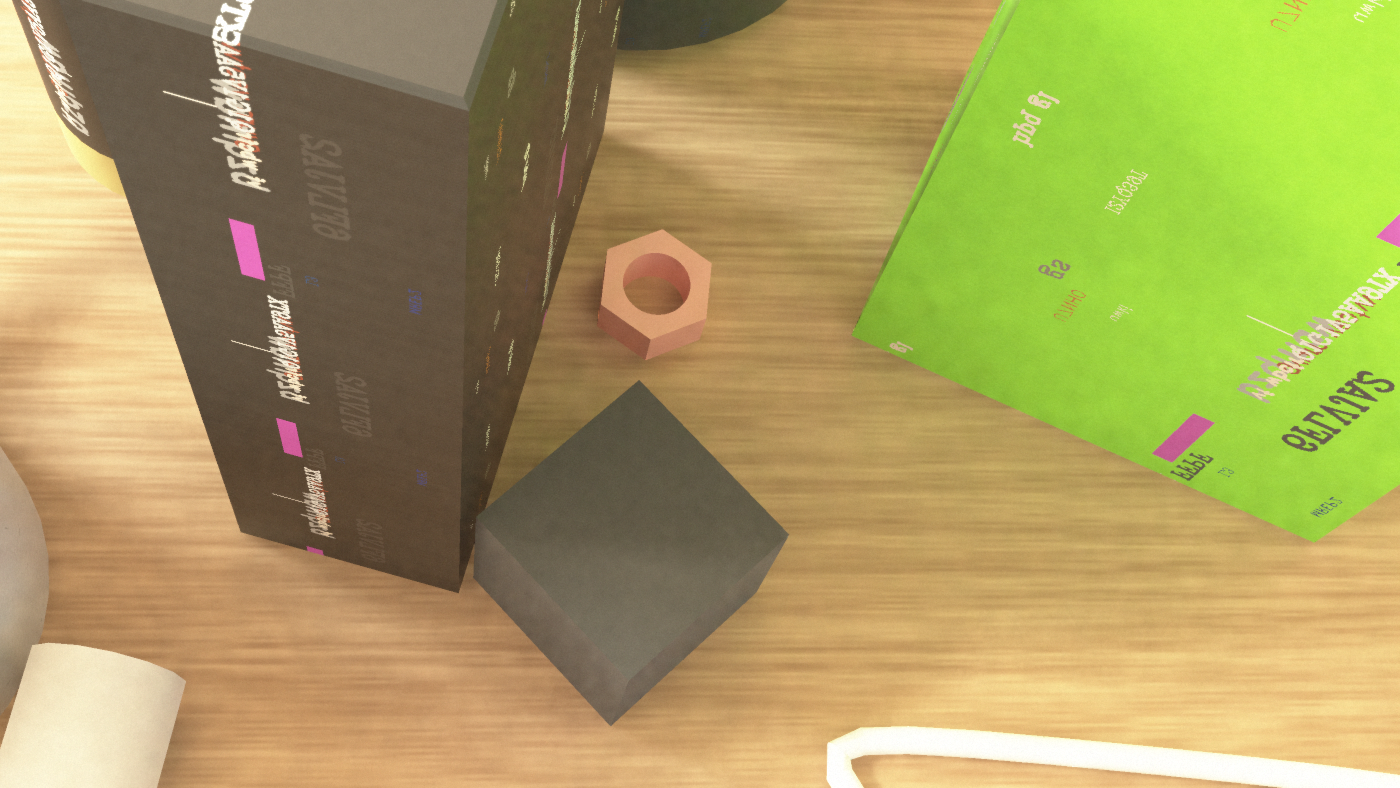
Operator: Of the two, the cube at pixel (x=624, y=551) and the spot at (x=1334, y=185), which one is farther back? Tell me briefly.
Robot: The cube at pixel (x=624, y=551) is the farther one.
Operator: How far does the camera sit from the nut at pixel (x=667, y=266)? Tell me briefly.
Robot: About 35.2cm from the camera.
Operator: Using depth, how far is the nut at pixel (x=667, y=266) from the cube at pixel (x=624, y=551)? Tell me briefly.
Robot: roughly 7.1cm
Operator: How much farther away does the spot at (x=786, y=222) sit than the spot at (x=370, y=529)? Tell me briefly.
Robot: About 5.7cm further away.
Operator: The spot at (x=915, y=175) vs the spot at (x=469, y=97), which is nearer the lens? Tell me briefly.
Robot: The spot at (x=469, y=97) sits closer.
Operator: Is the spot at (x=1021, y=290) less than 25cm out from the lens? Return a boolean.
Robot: False
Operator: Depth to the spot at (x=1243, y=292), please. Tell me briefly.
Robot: Its depth is about 29.0cm.
